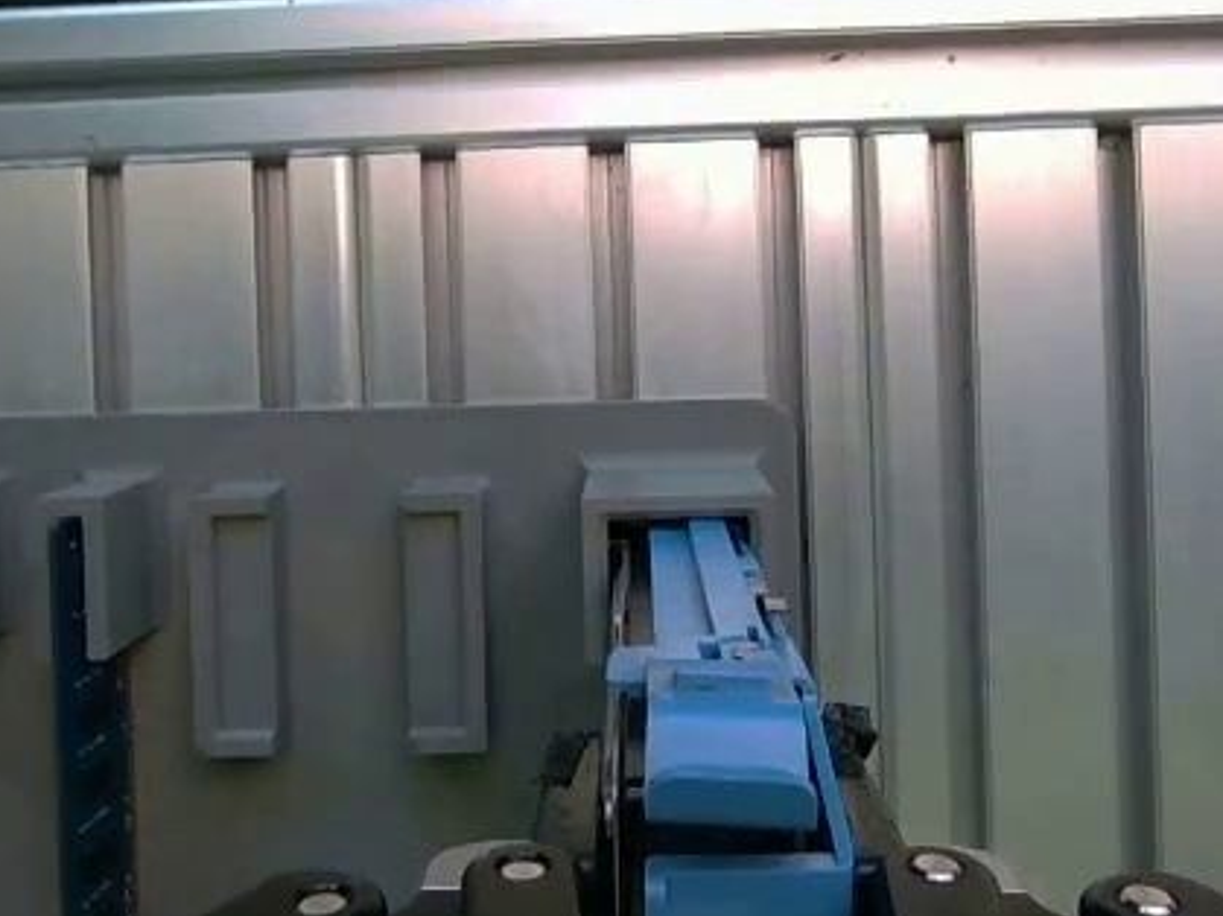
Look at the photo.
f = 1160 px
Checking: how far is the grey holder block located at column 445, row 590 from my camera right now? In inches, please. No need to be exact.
10 inches
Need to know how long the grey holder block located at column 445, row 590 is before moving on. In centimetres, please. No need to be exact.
6 centimetres
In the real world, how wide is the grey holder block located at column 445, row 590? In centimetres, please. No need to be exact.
2 centimetres
